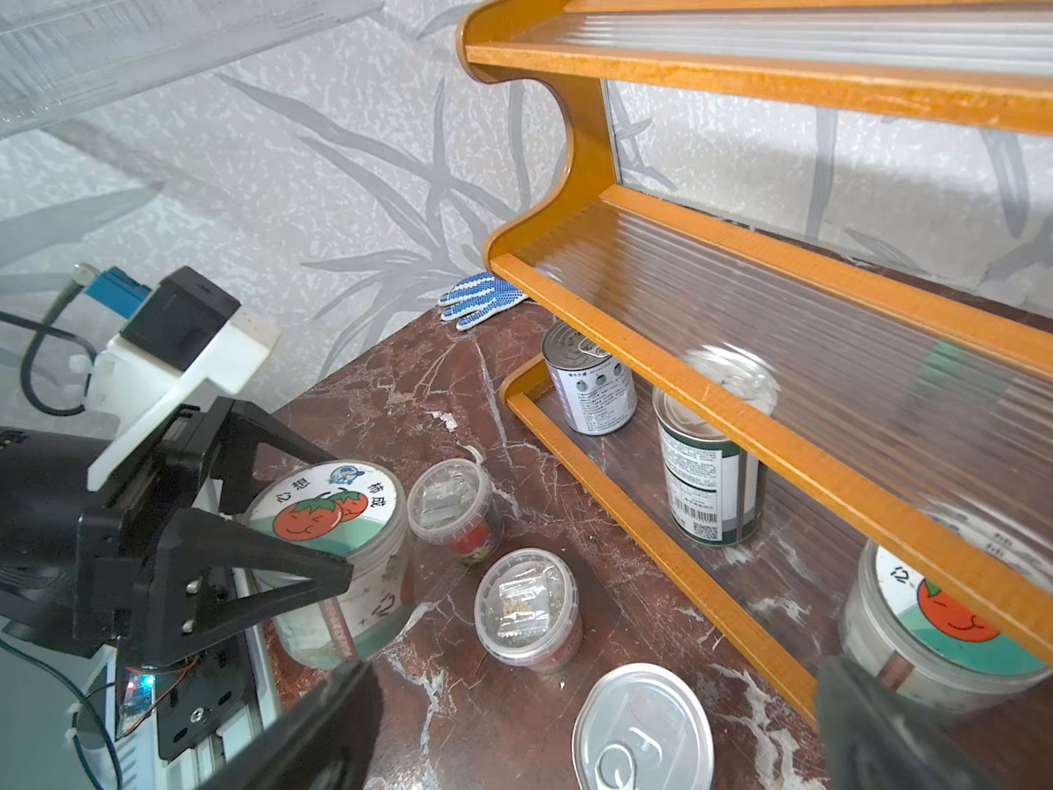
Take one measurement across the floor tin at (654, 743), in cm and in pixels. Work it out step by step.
Actual span ≈ 7.6 cm
Opposite edges: (571, 743), (712, 743)
Span in the image = 712 - 571 = 141 px
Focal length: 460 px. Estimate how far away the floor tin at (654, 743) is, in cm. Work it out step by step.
Distance = focal length × actual span / span in the image = 460 × 7.6 / 141 = 24.8 cm
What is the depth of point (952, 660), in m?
0.20
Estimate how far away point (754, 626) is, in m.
0.31
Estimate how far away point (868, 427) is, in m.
0.23
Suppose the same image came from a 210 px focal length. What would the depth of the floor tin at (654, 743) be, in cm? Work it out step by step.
Distance = focal length × actual span / span in the image = 210 × 7.6 / 141 = 11.3 cm
